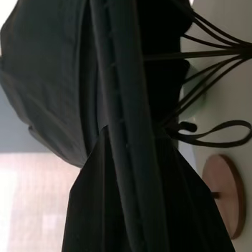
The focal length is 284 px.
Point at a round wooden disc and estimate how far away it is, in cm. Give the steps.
Pixel: (228, 194)
Opposite edges: (211, 155), (244, 224)
Span in pixels = sqrt((244 - 211)^2 + (224 - 155)^2) = 76 px
Real span ≈ 12.7 cm
Distance = focal length * real span / span in pixels = 284 * 12.7 / 76 = 47.5 cm
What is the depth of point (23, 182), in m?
0.770
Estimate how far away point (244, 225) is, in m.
0.427
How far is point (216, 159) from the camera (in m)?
0.497
